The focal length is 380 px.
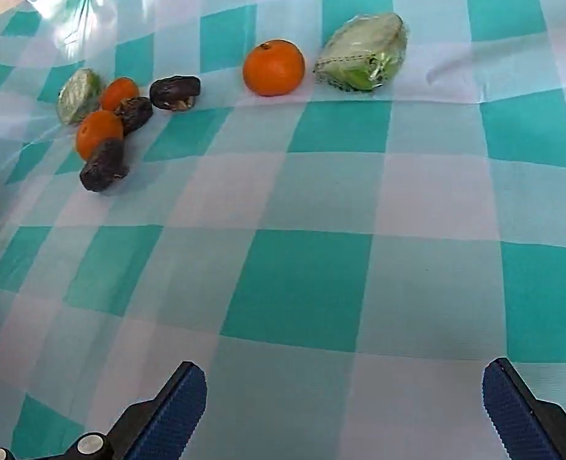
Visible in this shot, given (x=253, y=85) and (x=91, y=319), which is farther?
(x=253, y=85)

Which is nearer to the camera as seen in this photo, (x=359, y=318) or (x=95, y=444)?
(x=95, y=444)

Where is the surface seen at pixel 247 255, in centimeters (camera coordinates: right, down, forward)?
(-1.7, 1.2, 17.7)

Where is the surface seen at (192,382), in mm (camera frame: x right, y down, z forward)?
(-28, 44, 104)

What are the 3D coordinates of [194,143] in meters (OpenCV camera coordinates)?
(-0.062, -0.059, 0.254)

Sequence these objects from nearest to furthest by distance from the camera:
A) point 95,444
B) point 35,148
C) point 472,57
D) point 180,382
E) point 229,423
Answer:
point 95,444, point 180,382, point 229,423, point 472,57, point 35,148

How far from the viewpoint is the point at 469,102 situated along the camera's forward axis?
213 mm

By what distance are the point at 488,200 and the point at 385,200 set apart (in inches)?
2.01

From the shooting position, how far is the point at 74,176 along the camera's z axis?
0.282m

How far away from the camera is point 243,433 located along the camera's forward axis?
125 mm

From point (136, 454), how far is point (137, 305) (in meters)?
0.115

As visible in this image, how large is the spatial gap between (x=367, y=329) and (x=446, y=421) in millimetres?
47

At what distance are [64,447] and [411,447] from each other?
155 millimetres

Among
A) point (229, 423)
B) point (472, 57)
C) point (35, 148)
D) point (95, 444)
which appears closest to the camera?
point (95, 444)

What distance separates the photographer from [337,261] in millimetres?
163

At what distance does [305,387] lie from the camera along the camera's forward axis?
0.131m

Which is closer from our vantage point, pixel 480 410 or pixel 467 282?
pixel 480 410

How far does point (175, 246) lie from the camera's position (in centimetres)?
19.5

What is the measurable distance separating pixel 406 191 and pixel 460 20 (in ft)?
0.523

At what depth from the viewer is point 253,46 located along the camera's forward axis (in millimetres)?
296

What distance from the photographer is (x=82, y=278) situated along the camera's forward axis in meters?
0.201

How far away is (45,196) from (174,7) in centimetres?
20.8

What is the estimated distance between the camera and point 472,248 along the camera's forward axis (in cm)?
14.9
